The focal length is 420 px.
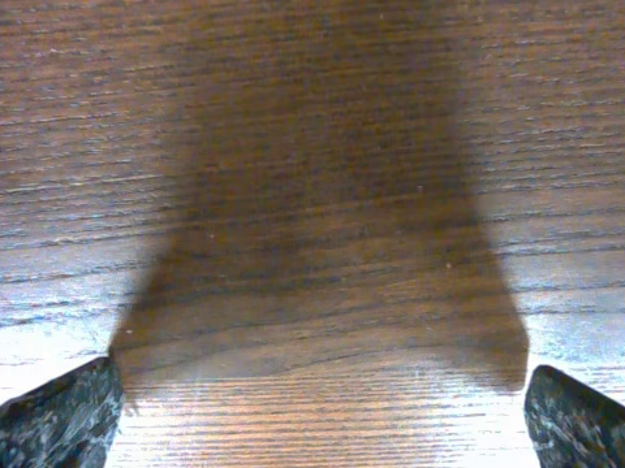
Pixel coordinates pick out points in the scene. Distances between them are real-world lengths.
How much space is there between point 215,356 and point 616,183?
0.095 meters

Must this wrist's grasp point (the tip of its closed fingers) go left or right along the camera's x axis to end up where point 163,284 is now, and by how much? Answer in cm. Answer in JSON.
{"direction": "left", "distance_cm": 3.6}

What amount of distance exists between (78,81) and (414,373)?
0.093m

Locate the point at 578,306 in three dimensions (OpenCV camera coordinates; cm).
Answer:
(6.0, 1.6, 9.2)

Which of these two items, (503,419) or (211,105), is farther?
(503,419)

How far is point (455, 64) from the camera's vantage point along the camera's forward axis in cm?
7.8

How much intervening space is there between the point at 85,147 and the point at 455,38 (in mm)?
73

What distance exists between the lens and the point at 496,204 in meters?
0.086

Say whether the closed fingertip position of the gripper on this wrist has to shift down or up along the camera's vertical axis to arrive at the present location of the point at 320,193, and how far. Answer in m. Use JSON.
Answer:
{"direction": "up", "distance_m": 0.042}

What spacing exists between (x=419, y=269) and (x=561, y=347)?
4.0 centimetres

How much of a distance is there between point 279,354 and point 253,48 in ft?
0.212

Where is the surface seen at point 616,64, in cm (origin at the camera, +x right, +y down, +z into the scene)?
(5.8, -3.2, 7.7)

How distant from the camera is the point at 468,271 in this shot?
0.090 m

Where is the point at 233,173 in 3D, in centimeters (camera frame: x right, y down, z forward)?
(-1.6, -1.2, 8.5)

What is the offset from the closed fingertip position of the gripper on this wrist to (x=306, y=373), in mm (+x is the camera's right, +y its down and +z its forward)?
(-5, -1, 4)

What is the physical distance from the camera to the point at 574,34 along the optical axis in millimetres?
76

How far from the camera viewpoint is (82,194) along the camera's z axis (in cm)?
8.7

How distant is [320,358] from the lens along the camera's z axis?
0.098 metres

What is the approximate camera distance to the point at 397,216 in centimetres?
8.7

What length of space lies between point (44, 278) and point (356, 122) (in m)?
0.074

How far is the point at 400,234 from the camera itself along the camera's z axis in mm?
88

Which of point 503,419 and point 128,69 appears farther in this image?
point 503,419

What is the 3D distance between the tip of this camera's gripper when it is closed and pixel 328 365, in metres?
0.004

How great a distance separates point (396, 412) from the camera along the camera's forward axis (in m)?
0.102
